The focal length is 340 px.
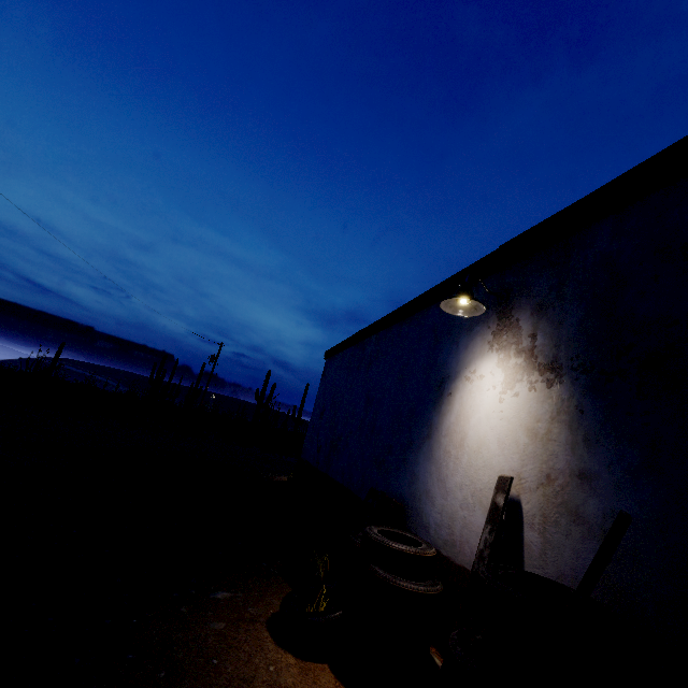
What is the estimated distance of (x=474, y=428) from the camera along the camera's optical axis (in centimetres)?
366

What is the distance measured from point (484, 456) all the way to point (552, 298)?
1649 mm

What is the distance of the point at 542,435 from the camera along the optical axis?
2.87 m

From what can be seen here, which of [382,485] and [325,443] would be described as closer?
[382,485]

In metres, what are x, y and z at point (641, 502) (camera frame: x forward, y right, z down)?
(2.08, 1.80, 0.96)

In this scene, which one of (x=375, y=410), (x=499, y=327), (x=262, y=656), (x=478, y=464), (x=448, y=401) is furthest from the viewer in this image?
(x=375, y=410)

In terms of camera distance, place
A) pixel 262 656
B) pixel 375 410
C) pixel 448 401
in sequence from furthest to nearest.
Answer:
pixel 375 410 → pixel 448 401 → pixel 262 656

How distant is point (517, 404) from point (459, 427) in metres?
0.85

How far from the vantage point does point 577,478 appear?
248 cm

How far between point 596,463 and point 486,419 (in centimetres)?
118

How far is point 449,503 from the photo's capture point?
3.67 meters

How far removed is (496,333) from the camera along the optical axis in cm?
380

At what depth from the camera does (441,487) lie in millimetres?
3883

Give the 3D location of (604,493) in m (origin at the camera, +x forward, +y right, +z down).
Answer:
(2.29, 1.73, 1.00)

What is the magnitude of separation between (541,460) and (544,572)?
0.79m

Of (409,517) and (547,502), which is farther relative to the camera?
(409,517)

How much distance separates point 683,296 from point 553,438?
130 cm

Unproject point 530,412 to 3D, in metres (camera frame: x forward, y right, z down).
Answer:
(3.05, 1.65, 0.61)

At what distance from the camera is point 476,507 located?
3.30 m

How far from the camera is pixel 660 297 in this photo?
2.33m

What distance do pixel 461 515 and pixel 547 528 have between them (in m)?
1.00

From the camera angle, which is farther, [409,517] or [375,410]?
[375,410]

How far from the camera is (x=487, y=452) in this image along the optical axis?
3387 millimetres
